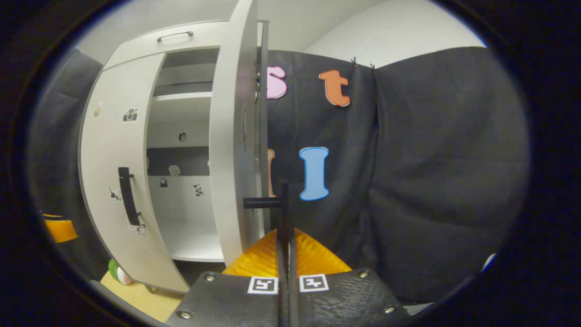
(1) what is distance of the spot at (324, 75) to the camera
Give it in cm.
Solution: 75.7 cm
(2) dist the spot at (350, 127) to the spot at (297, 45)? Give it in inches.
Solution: 69.7 in
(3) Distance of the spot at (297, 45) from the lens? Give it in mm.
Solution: 1673 mm
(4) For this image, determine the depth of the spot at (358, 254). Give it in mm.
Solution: 1012 mm
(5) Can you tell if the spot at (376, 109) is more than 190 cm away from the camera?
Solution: No
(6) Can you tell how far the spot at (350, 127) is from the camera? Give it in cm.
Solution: 82.5 cm
